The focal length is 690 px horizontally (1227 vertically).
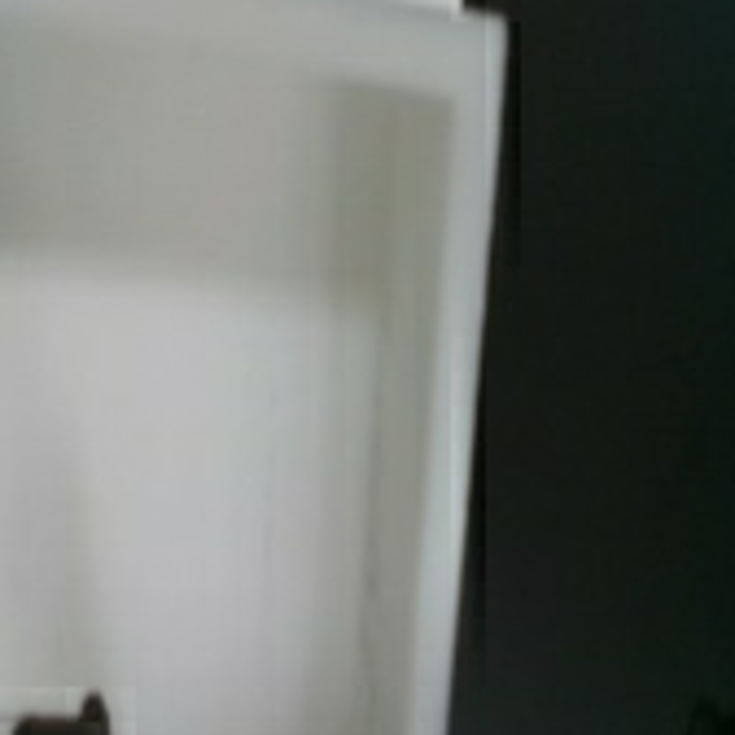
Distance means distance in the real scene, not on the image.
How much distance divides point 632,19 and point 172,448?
13.7 centimetres

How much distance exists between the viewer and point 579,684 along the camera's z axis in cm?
21.0

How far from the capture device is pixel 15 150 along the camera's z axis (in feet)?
0.521

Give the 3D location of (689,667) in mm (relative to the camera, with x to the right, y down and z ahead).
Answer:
(100, 53, 218)

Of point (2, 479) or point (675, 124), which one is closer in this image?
point (2, 479)

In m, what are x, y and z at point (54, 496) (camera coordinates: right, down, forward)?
(-0.077, 0.018, 0.170)

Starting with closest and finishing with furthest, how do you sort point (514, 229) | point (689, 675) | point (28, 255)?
point (28, 255)
point (514, 229)
point (689, 675)

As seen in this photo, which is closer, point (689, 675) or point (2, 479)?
point (2, 479)

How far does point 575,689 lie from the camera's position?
0.210 m

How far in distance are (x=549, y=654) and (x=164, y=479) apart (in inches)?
4.54

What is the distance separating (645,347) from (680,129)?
35 millimetres

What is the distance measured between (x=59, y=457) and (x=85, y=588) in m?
0.020

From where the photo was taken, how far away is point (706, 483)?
21.1cm

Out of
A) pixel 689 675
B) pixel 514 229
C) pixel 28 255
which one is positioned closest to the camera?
pixel 28 255

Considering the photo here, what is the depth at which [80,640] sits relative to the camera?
6.88 inches

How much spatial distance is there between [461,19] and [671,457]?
101mm

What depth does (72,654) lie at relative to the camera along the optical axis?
0.175 meters

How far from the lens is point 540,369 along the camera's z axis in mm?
195

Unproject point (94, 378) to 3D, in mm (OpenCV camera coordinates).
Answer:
(-67, 2, 168)

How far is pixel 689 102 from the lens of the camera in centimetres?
19.5

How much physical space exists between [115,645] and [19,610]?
24 mm

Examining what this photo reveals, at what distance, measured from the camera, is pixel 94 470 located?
0.560ft

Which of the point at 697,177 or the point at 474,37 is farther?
the point at 697,177
